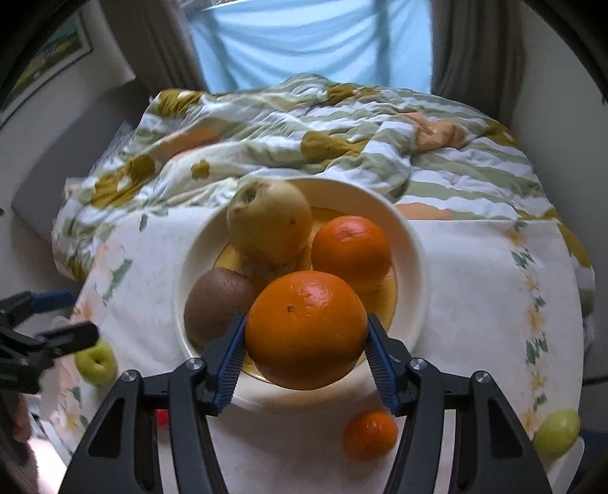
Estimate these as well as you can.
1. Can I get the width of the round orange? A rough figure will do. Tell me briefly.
About 5cm, judging by the image.
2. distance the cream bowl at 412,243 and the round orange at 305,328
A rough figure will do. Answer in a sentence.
I'd say 12cm.
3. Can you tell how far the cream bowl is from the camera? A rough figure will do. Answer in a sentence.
The cream bowl sits about 16cm away.
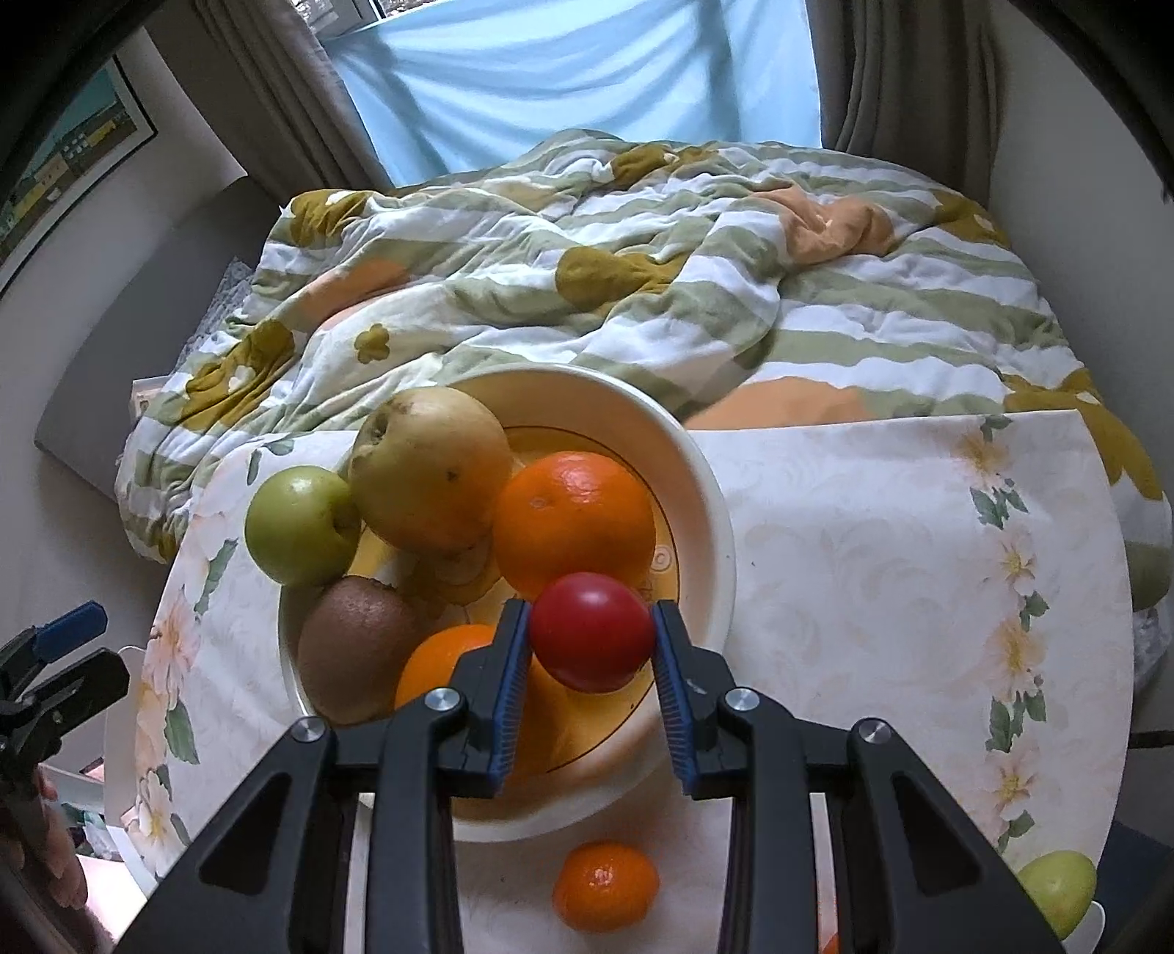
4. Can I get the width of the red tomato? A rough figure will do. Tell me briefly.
About 3cm, judging by the image.
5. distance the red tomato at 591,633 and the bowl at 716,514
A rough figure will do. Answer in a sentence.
I'd say 7cm.
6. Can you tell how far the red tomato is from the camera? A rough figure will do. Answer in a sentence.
The red tomato sits about 10cm away.
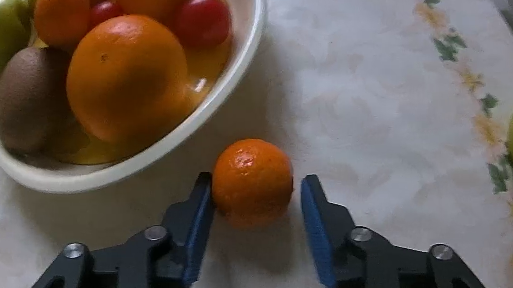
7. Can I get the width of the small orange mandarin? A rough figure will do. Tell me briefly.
About 3cm, judging by the image.
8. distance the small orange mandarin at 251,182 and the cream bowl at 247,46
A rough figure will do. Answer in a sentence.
I'd say 6cm.
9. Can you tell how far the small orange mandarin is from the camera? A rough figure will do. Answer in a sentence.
The small orange mandarin sits about 10cm away.
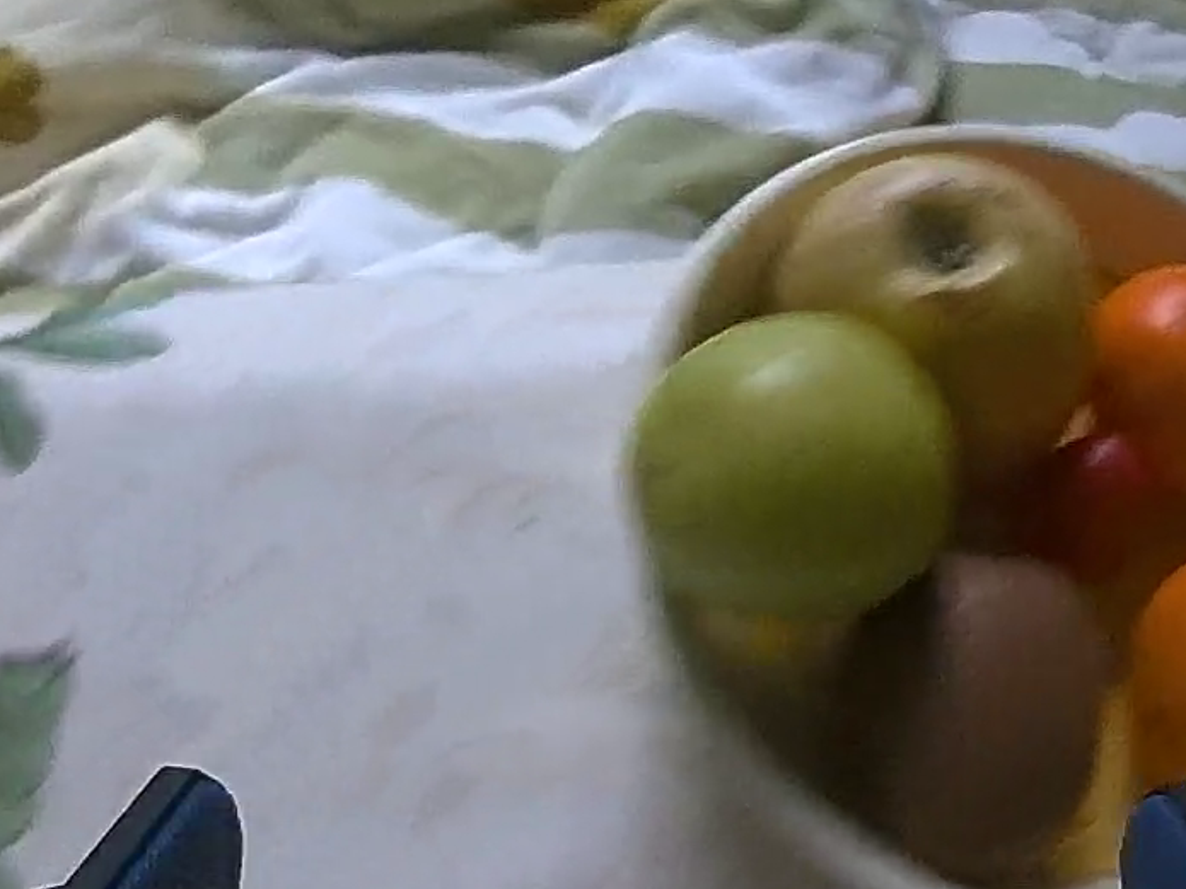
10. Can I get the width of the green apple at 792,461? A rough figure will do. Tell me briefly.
About 6cm, judging by the image.
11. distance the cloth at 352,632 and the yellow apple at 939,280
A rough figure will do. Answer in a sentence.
I'd say 14cm.
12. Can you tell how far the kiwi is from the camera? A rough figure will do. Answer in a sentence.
The kiwi sits about 17cm away.
